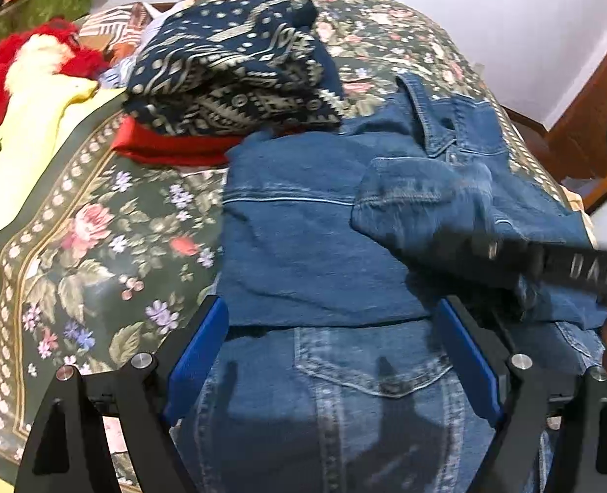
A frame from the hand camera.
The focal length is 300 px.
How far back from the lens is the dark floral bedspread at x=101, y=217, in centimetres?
20.8cm from the camera.
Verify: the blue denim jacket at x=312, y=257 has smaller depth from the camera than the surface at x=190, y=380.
no
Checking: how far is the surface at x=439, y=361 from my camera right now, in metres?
It's roughly 0.156m from the lens.
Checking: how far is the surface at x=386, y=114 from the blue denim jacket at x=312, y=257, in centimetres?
It comes to 19.1cm.
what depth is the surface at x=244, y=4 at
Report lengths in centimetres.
26.4cm.
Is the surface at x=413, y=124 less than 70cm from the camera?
yes
